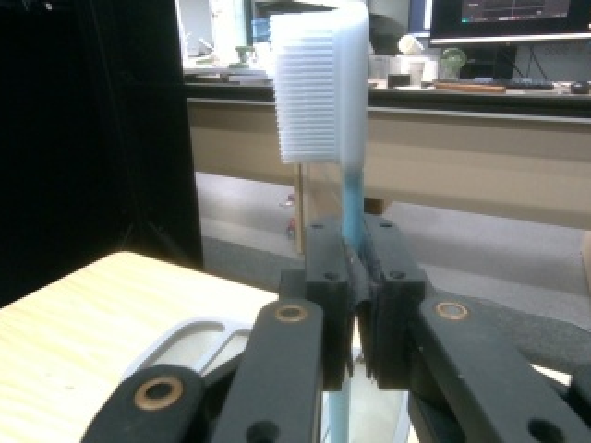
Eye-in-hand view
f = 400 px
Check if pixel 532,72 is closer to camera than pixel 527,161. no
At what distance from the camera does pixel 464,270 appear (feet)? ~5.8 ft
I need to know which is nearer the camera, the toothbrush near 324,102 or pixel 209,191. the toothbrush near 324,102
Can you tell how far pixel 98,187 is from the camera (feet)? ~4.6 ft
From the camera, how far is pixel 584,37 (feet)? ~5.0 ft
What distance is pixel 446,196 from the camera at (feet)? ~4.8 ft
